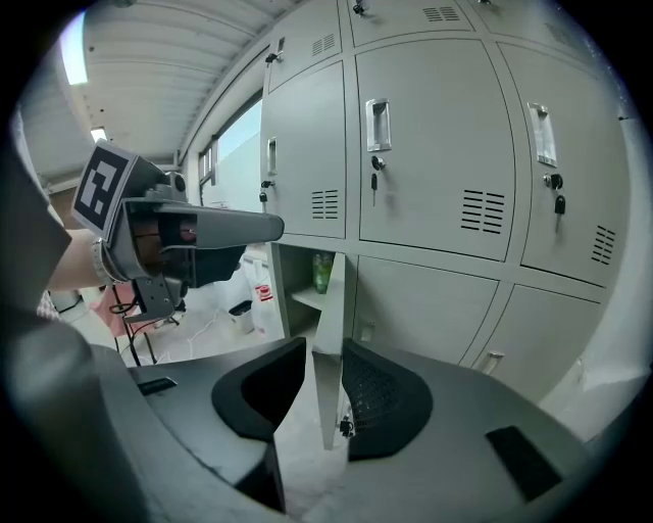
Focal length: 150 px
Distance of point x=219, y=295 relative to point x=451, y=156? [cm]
199.3
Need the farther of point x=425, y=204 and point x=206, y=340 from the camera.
point x=206, y=340
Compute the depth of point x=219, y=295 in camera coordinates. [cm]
150.5
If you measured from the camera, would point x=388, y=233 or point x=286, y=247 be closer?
point x=388, y=233
